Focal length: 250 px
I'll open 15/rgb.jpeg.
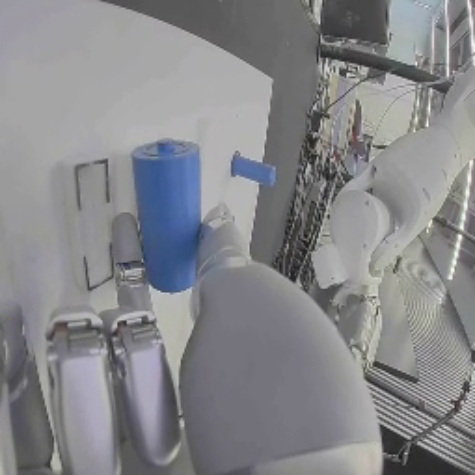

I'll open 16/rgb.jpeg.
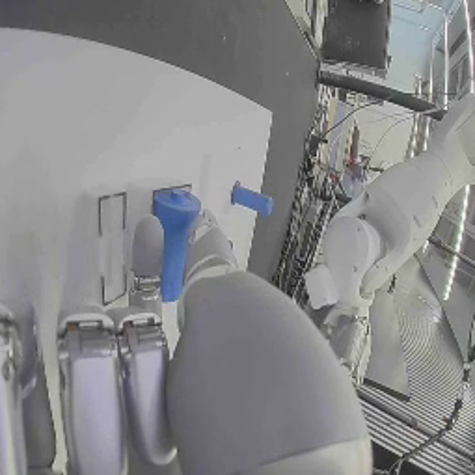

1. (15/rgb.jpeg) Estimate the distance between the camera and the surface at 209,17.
About 180 mm
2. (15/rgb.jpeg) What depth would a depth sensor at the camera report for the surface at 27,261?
About 92 mm
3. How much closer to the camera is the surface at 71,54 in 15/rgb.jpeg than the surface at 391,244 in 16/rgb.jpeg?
249 mm
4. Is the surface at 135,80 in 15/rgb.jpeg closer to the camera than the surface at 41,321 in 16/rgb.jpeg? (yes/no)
No
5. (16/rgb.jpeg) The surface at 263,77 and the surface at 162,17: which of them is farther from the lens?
The surface at 263,77
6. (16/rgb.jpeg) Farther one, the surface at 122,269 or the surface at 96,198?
The surface at 122,269
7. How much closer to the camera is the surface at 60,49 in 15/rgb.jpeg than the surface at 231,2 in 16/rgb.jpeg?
122 mm
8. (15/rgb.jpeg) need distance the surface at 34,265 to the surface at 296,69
About 455 mm
